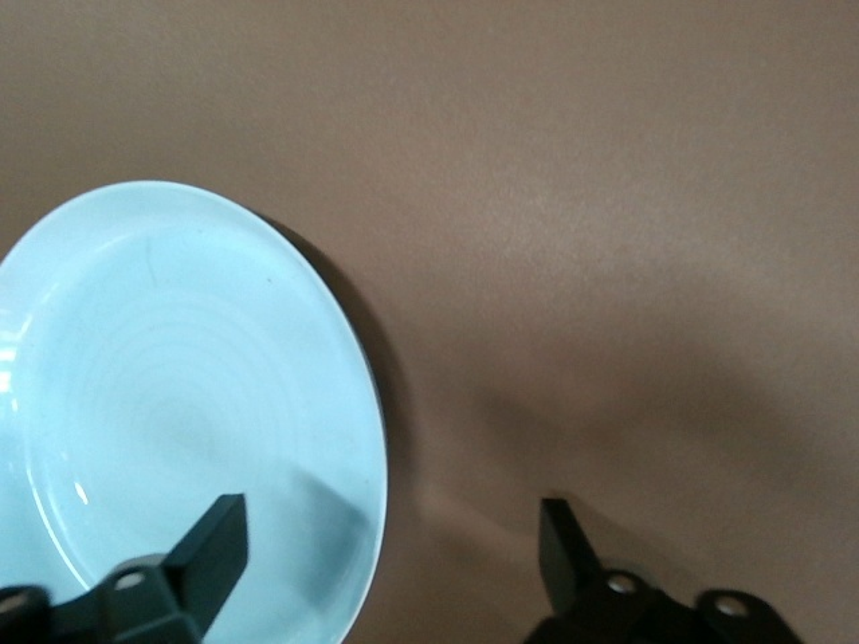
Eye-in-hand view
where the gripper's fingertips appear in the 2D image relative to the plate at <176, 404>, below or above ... Below
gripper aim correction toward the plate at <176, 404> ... Left: 83 mm, up: 27 mm
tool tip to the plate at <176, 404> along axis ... 29 mm
